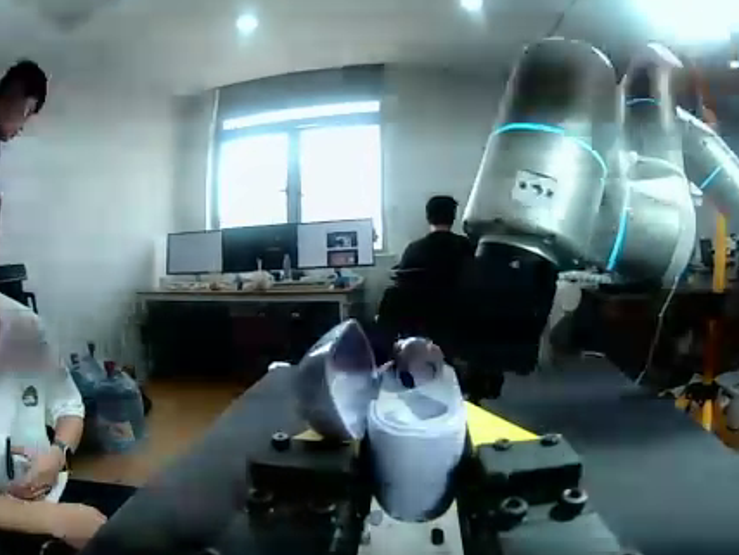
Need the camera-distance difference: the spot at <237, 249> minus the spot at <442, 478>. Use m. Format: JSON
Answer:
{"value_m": 2.60}
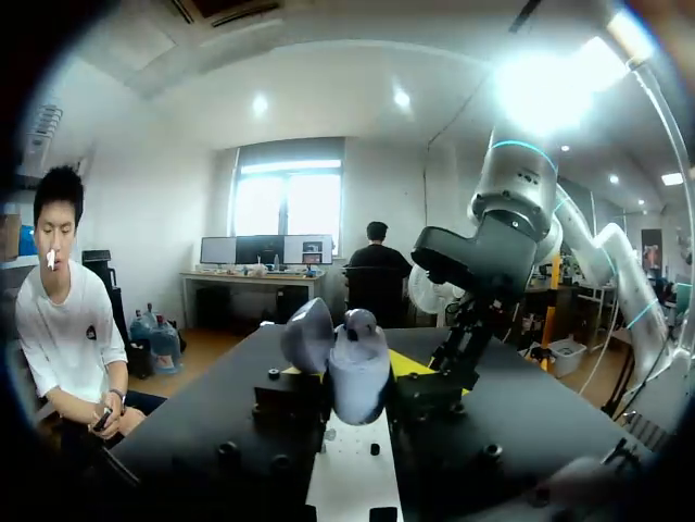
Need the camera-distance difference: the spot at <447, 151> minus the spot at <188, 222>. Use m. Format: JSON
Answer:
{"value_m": 0.46}
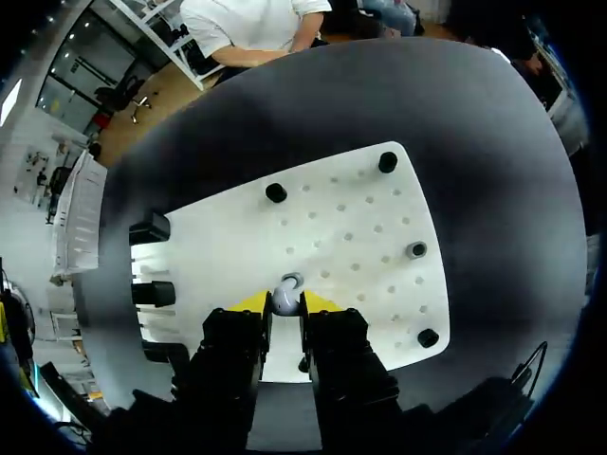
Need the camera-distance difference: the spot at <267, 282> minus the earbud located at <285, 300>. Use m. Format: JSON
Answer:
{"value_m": 0.05}
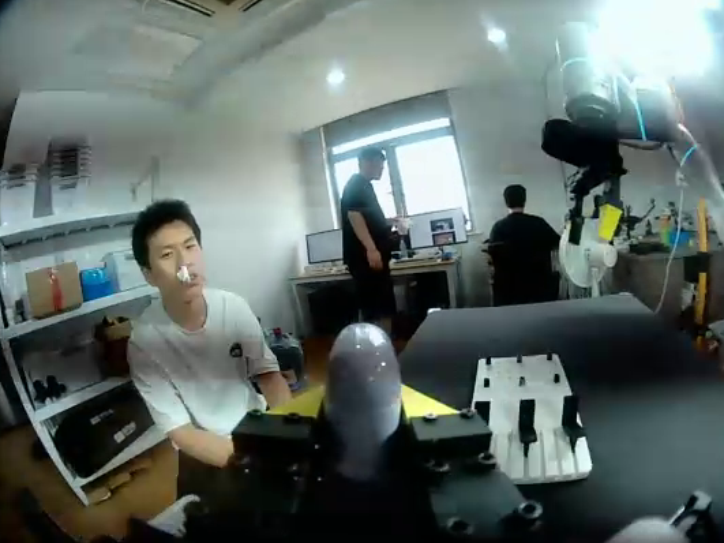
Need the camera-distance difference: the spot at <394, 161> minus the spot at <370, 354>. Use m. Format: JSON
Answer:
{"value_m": 3.04}
